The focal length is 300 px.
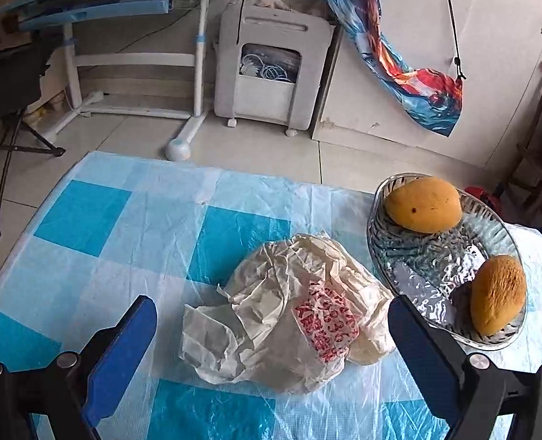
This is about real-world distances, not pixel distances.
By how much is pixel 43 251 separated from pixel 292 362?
15.6 cm

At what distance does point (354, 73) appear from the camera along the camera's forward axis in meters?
0.855

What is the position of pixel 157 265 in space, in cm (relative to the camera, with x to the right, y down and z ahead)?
(-6.2, 2.5, 15.3)

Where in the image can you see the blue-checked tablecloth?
[119, 241]

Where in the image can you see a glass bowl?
[431,260]

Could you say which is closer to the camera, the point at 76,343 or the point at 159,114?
the point at 76,343

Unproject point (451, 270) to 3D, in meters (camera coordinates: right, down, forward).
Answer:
(0.126, 0.036, 0.178)

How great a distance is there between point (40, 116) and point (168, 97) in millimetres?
615

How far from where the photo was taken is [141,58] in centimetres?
89.1

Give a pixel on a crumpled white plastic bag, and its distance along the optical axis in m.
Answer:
(296, 318), 0.114 m

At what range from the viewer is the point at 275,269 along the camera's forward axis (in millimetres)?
135

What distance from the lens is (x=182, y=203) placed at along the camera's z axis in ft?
0.611

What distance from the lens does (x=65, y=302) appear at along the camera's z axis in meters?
0.126

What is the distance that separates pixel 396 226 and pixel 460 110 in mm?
935

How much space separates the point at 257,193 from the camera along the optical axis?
20.2 centimetres

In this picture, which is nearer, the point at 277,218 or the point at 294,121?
the point at 277,218

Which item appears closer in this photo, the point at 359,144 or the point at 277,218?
the point at 277,218

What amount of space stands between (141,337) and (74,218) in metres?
0.114

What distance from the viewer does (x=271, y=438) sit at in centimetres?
10.3

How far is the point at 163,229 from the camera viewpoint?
170 millimetres
